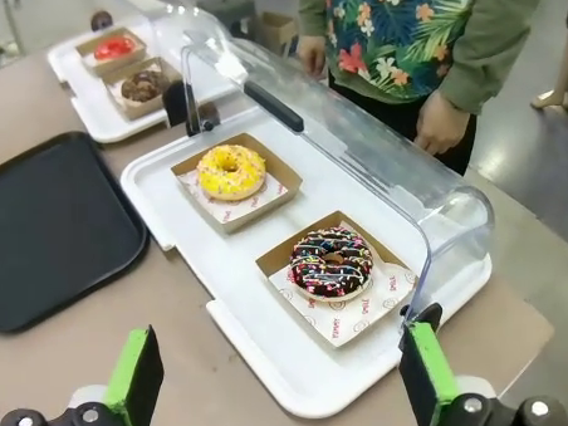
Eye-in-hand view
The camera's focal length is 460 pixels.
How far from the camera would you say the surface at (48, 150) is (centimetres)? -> 72.4 centimetres.
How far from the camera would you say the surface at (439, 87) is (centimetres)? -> 71.0 centimetres.
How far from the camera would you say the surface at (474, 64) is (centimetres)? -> 63.4 centimetres.
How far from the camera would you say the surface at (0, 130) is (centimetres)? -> 77.6 centimetres.
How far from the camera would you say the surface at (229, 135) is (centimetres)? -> 71.0 centimetres.
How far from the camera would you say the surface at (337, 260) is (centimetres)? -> 50.1 centimetres.
